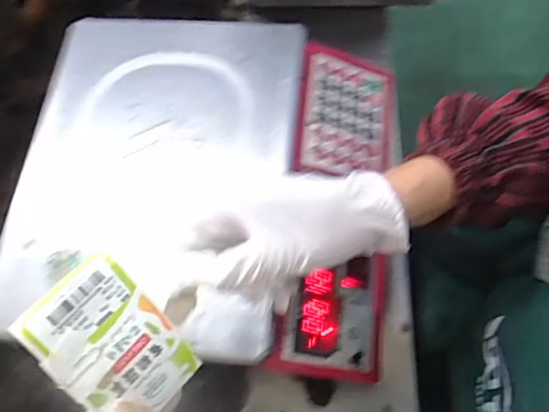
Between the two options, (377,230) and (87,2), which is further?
(87,2)

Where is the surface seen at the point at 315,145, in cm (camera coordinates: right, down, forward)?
(3.7, -5.5, 46.2)

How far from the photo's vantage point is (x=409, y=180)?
0.310 metres

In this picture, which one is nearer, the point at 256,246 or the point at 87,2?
the point at 256,246

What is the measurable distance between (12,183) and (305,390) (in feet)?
1.102

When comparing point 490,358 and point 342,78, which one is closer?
point 490,358

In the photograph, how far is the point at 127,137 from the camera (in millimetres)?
451

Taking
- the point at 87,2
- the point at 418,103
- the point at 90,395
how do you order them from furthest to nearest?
the point at 418,103 > the point at 87,2 > the point at 90,395

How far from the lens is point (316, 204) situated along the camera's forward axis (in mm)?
273

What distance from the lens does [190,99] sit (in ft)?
1.492

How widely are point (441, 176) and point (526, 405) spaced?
13.6 centimetres

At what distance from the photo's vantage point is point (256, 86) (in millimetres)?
462

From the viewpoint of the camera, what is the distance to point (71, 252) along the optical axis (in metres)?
0.410

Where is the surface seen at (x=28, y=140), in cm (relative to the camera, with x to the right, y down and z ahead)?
(-23.6, -6.4, 50.1)

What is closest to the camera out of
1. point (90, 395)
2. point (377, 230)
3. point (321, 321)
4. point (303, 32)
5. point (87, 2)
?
point (90, 395)

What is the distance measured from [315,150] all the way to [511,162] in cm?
18.1

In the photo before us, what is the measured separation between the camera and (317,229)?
0.896ft

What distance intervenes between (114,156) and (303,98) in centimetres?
17.6

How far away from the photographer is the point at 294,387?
0.453 meters

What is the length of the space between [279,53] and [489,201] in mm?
233

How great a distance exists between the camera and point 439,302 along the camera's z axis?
51.2 centimetres

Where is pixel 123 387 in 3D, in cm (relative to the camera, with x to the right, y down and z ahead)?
(-7.3, 8.8, 25.5)
